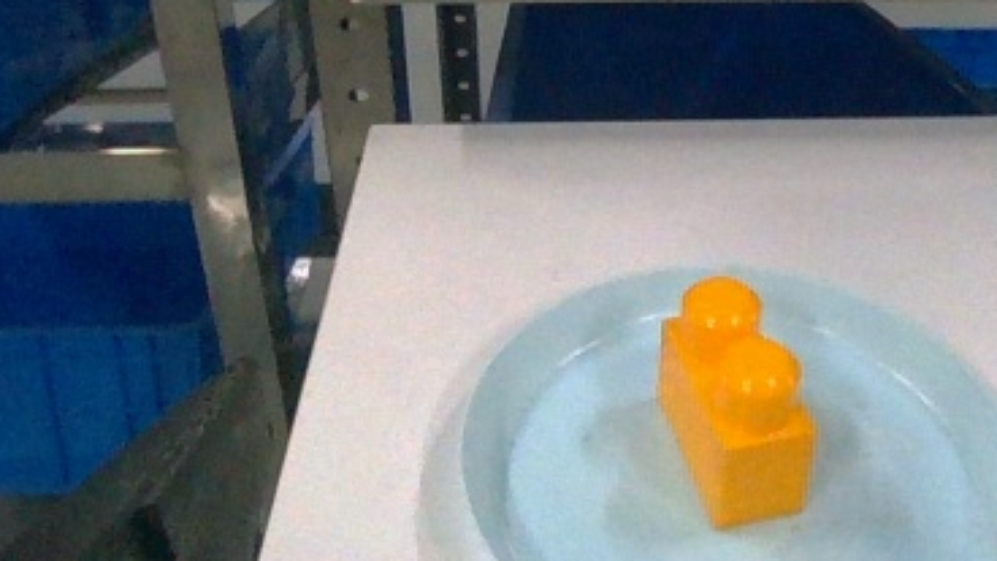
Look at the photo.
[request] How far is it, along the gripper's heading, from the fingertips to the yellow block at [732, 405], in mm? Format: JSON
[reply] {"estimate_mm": 172}
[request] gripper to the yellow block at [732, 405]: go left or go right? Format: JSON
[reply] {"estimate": "right"}
